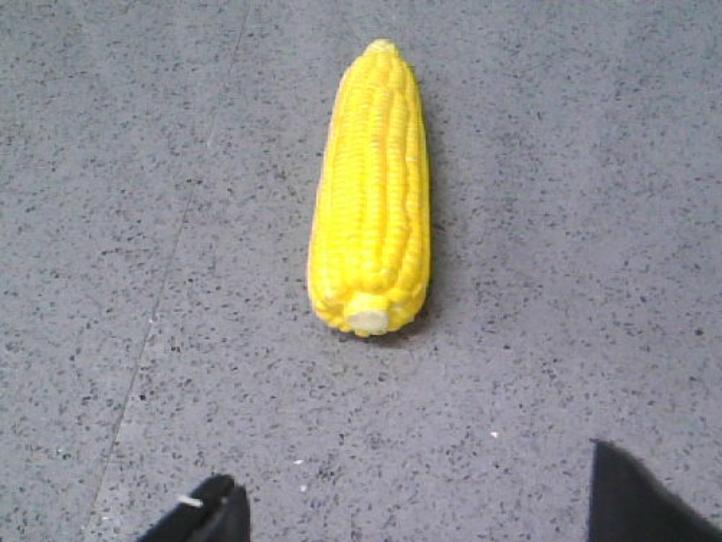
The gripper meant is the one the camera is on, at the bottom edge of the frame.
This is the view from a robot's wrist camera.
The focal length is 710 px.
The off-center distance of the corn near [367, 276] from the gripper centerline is 2cm left.
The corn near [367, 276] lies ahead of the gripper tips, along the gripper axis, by 16cm.
